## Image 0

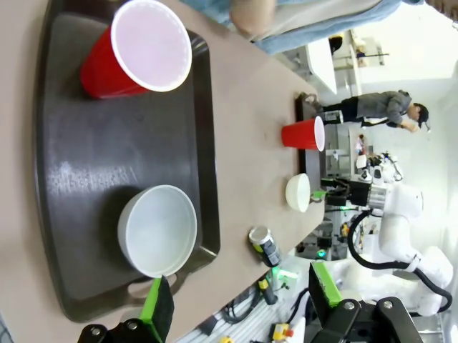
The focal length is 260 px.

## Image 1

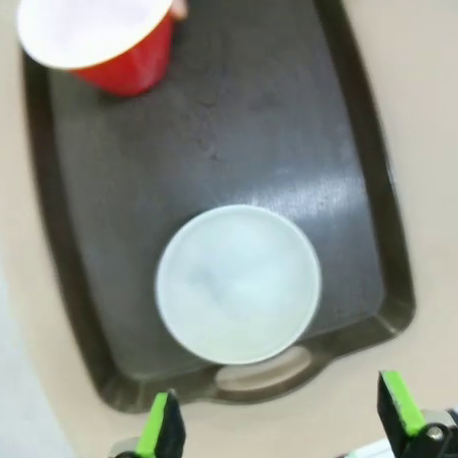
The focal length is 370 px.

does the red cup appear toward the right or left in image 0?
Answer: right
